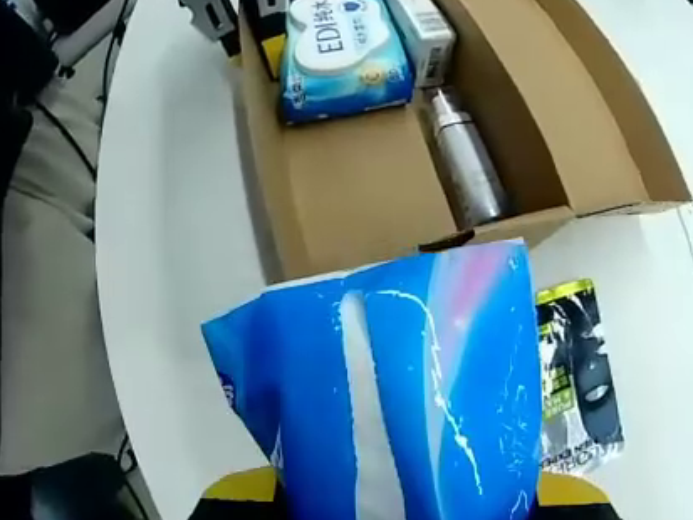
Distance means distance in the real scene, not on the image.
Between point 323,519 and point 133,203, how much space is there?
1.002 ft

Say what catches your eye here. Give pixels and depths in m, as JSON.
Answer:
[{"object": "box", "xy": [334, 200], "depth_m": 0.261}, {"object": "white counter", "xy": [177, 207], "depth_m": 0.272}]

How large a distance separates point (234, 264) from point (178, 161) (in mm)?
116

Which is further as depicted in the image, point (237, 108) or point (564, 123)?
point (237, 108)

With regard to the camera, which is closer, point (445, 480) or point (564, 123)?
point (445, 480)

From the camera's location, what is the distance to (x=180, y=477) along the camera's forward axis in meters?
0.222

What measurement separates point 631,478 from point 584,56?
1.334 ft

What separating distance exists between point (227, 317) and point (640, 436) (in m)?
0.337

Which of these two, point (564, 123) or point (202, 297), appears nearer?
point (564, 123)

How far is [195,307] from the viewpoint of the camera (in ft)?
0.825

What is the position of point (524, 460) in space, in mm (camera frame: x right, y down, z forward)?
(41, 47, 66)

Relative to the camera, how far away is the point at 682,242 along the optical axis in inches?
9.47

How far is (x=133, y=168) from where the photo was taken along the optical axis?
28.7cm

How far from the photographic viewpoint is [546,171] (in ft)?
0.573

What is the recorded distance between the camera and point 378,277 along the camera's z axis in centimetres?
8.3

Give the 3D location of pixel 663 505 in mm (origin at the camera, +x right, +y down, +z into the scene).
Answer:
(314, 237, 177)

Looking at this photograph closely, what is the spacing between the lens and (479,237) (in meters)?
0.161

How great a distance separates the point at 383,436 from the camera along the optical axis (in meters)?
0.069
